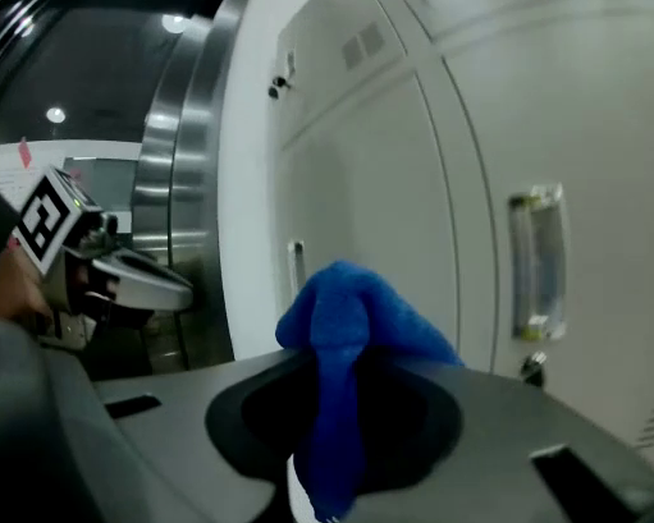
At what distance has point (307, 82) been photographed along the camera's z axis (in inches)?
10.35

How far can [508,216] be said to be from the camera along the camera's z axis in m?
0.110

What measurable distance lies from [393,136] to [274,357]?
8.52 inches

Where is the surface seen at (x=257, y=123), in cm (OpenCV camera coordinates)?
(-15.8, -30.5, 36.1)

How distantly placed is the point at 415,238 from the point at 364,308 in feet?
0.362

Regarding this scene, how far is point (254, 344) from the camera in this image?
36.1 centimetres

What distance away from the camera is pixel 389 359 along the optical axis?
0.262 ft

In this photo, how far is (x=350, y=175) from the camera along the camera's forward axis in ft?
0.721

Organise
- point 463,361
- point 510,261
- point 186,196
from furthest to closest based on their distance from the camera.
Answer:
point 186,196 → point 463,361 → point 510,261

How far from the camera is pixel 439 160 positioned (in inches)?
5.62

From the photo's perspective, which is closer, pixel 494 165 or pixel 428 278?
pixel 494 165

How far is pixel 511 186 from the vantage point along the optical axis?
0.104 m

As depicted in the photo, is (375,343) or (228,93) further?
(228,93)

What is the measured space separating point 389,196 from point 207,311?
12.54 inches

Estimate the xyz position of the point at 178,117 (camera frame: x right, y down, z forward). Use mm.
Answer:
(-268, -251, 244)

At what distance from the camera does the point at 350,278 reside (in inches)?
3.73

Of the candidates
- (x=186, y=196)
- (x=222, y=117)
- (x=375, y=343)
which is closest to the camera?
(x=375, y=343)

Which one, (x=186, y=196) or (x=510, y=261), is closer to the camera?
(x=510, y=261)

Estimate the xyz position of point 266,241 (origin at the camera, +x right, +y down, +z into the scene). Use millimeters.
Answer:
(-122, -41, 383)

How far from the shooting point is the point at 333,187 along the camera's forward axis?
9.54 inches

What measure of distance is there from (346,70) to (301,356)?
13.20 inches

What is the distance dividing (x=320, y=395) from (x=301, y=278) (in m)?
0.234

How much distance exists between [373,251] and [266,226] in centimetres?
25.2
